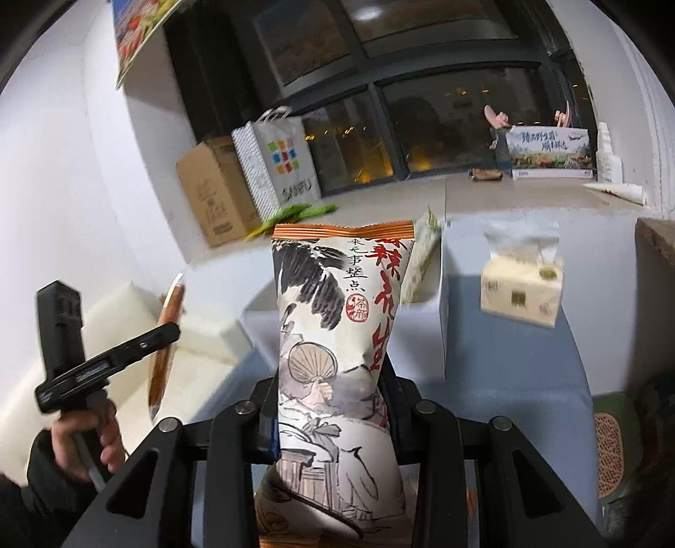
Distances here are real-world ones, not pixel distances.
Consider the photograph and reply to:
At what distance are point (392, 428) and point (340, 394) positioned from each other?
0.069ft

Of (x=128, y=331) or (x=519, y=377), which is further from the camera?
(x=128, y=331)

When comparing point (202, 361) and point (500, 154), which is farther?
point (202, 361)

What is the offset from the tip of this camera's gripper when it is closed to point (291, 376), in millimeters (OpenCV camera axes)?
(-13, -11, -56)

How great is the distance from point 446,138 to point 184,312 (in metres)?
1.390

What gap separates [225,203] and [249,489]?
94.1 cm

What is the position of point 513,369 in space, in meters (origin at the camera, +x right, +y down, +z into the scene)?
(0.231, 0.099, 0.263)

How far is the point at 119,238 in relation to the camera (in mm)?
1046

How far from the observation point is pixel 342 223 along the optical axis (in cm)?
61.6

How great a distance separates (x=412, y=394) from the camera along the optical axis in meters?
0.084

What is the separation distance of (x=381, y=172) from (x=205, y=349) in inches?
41.68

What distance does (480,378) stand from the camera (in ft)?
0.901

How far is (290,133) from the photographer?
90.3cm

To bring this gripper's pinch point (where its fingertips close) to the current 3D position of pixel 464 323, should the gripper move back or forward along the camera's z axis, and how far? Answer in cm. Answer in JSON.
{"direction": "forward", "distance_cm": 23.7}

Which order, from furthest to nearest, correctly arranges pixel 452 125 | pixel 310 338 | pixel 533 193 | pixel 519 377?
pixel 452 125 > pixel 533 193 > pixel 519 377 > pixel 310 338

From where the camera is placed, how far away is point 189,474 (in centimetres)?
5.4

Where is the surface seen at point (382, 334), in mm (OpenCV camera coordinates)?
(16, 14, 81)

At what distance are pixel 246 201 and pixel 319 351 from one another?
0.919m

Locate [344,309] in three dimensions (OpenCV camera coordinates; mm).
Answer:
(4, 6, 79)

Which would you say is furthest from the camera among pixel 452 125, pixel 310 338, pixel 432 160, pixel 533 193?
pixel 432 160

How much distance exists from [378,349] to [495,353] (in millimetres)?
306

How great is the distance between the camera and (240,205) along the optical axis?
84.7cm

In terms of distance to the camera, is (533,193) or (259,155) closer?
(533,193)

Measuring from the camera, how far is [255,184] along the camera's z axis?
86.2cm

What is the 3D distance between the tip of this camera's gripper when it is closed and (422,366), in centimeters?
20.4

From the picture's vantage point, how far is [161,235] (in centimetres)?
87.9

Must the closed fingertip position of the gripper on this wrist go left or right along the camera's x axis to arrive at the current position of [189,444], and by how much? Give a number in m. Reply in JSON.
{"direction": "left", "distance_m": 0.045}
